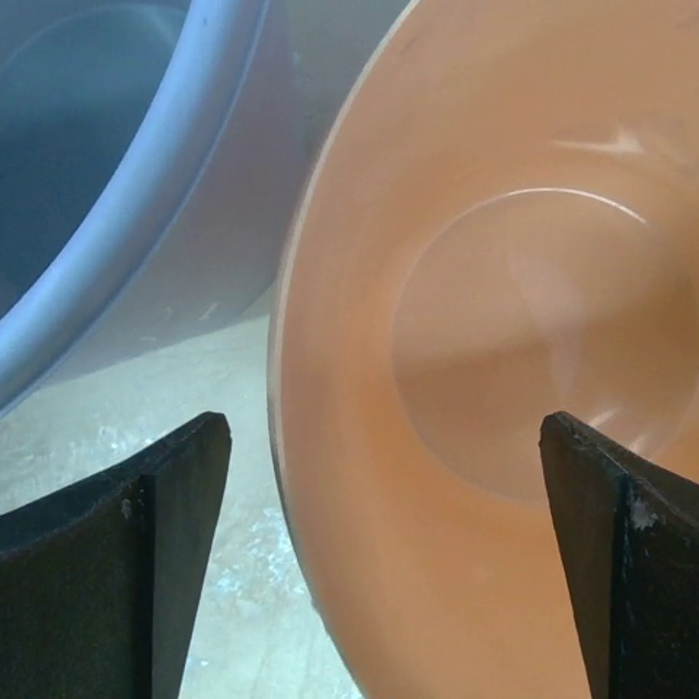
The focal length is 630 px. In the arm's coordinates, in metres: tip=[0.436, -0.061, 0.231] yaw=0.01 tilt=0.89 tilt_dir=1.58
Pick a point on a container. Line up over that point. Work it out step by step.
Container: pixel (650, 236)
Going straight down, the gripper lands at: (387, 383)
Error right in the image: about 0.153 m
Error up in the image: about 0.084 m
Image right, in the arm's axes = (cos(yaw), sin(yaw)) = (cos(0.01), sin(0.01)) = (1.000, 0.010)
Image up, in the arm's axes = (-sin(yaw), cos(yaw)) = (-0.010, 1.000)
Move = error right * image right + error up * image up = 0.153 * (1.000, 0.010) + 0.084 * (-0.010, 1.000) = (0.152, 0.086) m
Goal = tip + move = (0.436, -0.061) + (0.152, 0.086) = (0.588, 0.025) m
Distance to move = sqrt(0.152^2 + 0.086^2) = 0.175 m
Lined up already (within 0.02 m)? 0.175 >= 0.02, so no
